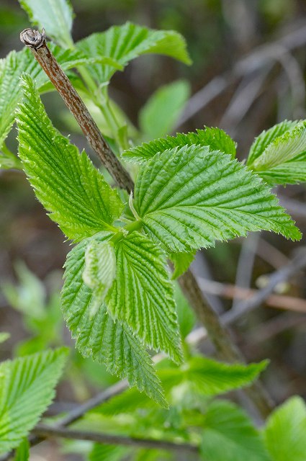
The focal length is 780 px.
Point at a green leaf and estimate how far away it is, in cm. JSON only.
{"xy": [105, 329], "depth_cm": 25.3}
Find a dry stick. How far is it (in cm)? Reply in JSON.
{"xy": [127, 181], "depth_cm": 27.6}
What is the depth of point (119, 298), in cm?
24.4
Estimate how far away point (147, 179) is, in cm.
25.5
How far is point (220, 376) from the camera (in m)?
0.342
